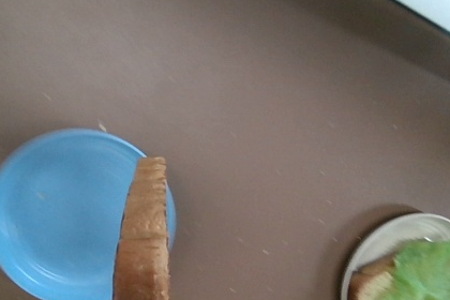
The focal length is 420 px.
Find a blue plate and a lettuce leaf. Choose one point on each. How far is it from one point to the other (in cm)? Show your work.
Blue plate: at (55, 200), depth ≈ 45.5 cm
Lettuce leaf: at (429, 272), depth ≈ 52.4 cm
Offset in the image plane ≈ 46.6 cm
Depth offset = 52.4 − 45.5 = 6.9 cm
Distance = √(offset in the image plane² + depth offset²) = √(46.6² + 6.9²) = 47.1 cm
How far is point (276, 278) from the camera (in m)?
0.532
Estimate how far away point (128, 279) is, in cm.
13.7
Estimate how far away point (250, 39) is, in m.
0.464
